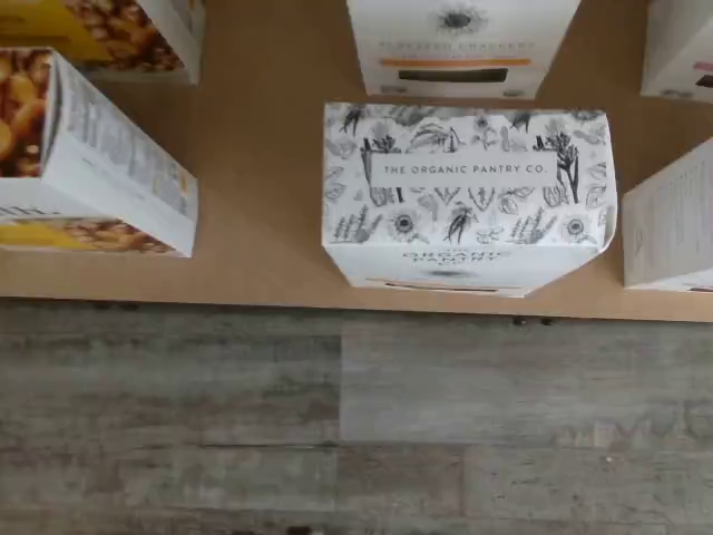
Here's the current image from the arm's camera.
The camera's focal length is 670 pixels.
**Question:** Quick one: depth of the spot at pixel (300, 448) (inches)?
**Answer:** 20.7

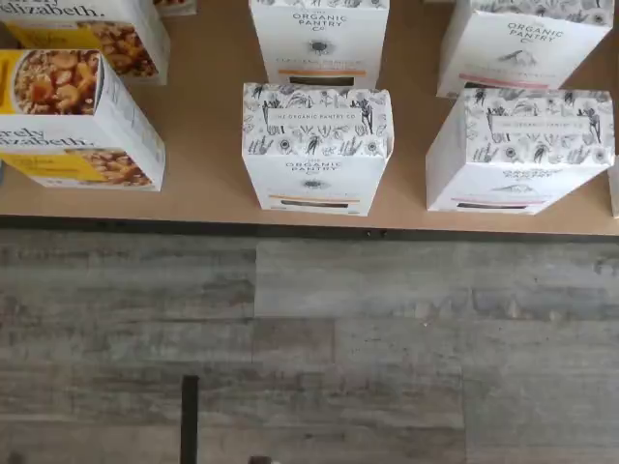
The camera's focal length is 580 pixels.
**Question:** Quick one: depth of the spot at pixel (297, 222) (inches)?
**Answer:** 25.7

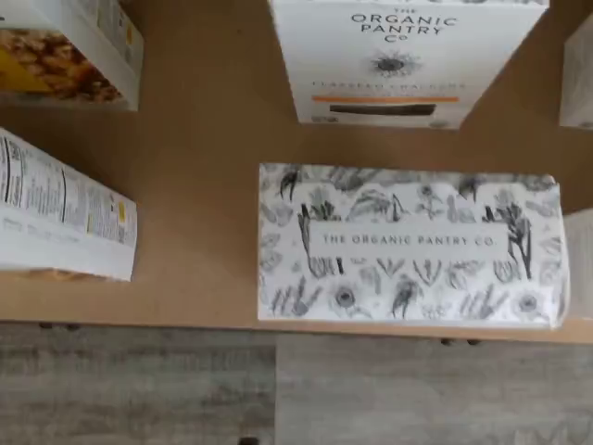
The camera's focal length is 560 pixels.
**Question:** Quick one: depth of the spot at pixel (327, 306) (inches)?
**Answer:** 8.8

